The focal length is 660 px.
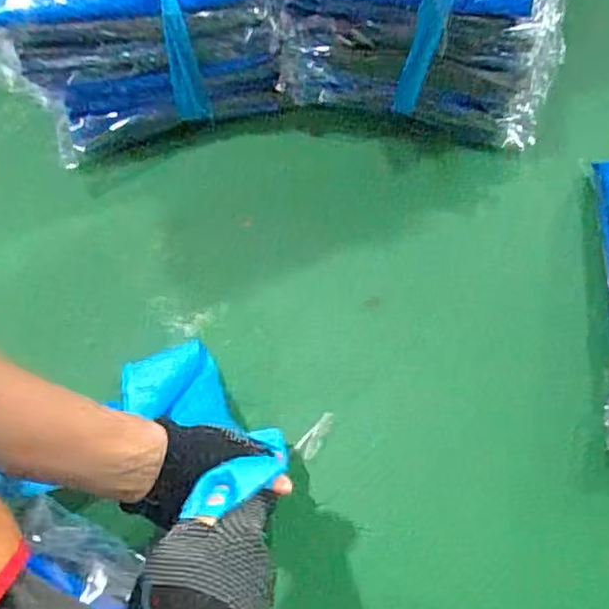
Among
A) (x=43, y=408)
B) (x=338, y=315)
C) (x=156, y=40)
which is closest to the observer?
(x=43, y=408)

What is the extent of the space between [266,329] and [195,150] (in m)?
0.20

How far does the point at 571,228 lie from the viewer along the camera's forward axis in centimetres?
57.4

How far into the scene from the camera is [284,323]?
617mm

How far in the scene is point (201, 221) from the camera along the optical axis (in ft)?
2.19

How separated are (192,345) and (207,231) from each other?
0.13 m

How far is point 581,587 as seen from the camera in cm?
51.7

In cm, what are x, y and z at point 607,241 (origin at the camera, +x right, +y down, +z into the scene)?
(26.2, -5.4, 55.6)

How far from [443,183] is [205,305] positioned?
26.3 cm

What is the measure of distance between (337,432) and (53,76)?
0.38 metres

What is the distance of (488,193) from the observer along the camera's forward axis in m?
0.64

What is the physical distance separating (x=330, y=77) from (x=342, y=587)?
1.436ft

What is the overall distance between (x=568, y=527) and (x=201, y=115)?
50.0 centimetres

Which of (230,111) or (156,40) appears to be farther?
(230,111)

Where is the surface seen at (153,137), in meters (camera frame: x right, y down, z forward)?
(-0.143, -0.158, 0.661)

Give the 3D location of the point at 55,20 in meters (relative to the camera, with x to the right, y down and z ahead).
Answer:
(-0.185, -0.212, 0.529)

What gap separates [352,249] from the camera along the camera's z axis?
636mm

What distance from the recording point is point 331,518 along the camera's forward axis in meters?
0.55

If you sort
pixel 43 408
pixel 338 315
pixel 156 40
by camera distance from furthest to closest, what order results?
pixel 338 315 → pixel 156 40 → pixel 43 408

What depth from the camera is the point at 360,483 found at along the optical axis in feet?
1.84

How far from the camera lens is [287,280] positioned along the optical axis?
63.5 centimetres

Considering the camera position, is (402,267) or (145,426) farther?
(402,267)

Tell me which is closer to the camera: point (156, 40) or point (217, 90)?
point (156, 40)
